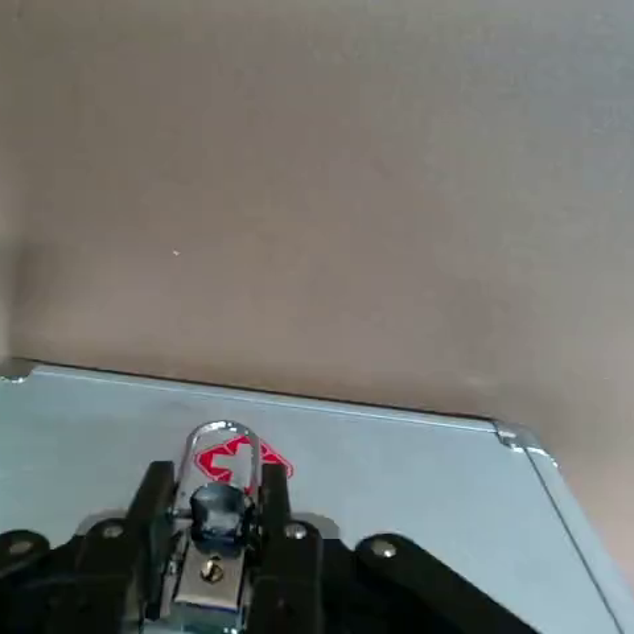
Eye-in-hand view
Operator: in gripper frame, up/down to the chrome latch located at (211, 571) in cm?
Robot: down by 0.6
Operator: How far away from the viewer does the chrome latch located at (211, 571) sit in cm? Just the number.
Robot: 12.5
